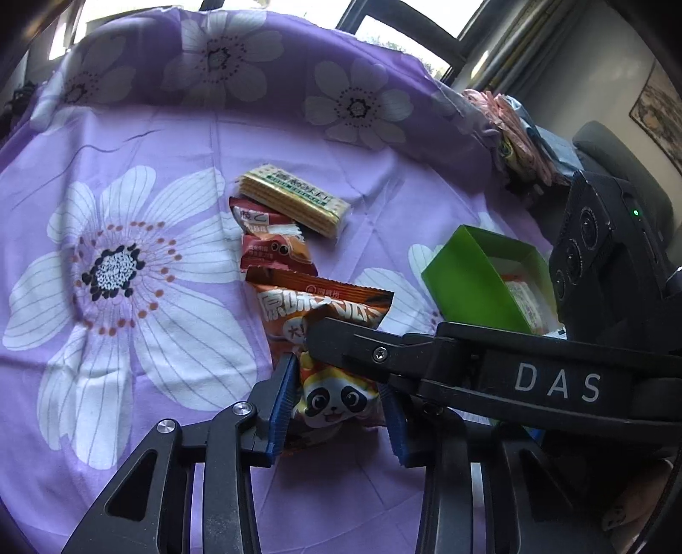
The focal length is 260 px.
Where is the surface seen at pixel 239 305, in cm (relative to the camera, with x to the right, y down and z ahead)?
(-6.4, 0.9, 16.2)

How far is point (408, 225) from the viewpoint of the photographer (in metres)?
0.304

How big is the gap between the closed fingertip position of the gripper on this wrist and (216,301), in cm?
8.7

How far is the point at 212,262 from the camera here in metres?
0.171

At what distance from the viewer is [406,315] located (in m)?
0.213

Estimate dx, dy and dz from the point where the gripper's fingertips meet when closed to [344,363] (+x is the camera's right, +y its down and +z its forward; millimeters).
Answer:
(2, -8, -34)

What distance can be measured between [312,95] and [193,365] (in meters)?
0.491

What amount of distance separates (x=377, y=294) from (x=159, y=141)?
1.005 ft

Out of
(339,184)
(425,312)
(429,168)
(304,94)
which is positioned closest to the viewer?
(425,312)

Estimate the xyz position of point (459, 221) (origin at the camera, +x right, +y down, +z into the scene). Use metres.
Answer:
(0.191, -0.111, 0.374)

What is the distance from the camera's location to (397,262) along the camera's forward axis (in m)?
0.252

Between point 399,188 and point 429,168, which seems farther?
point 429,168

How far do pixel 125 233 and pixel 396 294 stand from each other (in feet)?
0.757

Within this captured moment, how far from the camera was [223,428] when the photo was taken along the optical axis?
6.6 cm

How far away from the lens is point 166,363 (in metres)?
0.121

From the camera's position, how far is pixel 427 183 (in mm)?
417

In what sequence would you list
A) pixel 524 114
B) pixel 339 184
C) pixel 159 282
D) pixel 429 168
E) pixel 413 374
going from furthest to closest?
1. pixel 524 114
2. pixel 429 168
3. pixel 339 184
4. pixel 159 282
5. pixel 413 374

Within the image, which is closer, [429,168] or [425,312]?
[425,312]

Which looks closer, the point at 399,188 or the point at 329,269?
the point at 329,269

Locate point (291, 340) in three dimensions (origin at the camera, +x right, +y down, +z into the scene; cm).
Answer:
(-2.2, 2.2, 11.8)

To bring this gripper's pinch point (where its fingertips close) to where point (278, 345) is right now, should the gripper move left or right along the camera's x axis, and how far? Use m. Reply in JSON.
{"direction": "left", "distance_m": 0.028}

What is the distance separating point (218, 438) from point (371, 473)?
10.4 centimetres

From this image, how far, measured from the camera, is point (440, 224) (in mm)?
340

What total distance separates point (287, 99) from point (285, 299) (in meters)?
0.451

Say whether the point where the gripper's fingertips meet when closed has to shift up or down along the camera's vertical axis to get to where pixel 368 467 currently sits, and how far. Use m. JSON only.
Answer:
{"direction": "down", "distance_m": 0.066}

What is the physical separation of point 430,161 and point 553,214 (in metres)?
0.483

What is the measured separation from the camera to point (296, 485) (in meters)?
0.109
